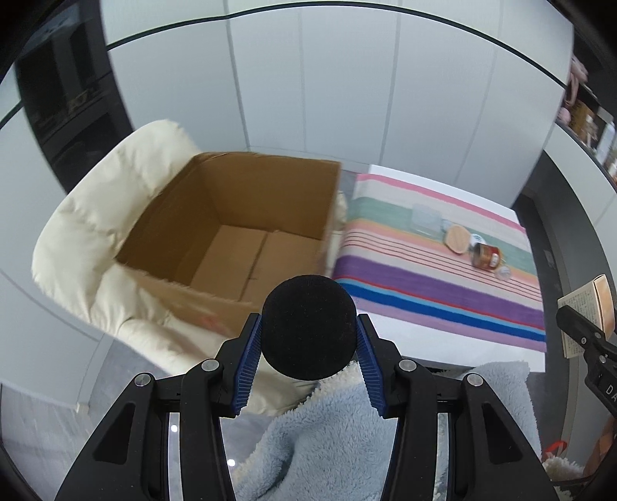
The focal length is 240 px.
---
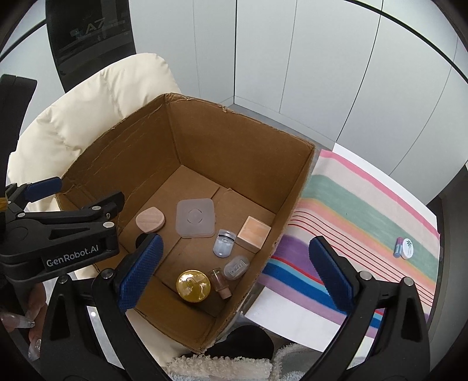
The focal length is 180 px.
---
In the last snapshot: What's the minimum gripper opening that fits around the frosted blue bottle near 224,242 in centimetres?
3.7 cm
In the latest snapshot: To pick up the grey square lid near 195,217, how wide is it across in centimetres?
8.3 cm
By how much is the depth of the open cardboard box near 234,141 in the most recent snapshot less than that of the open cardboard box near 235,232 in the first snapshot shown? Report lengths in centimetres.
26.1 cm
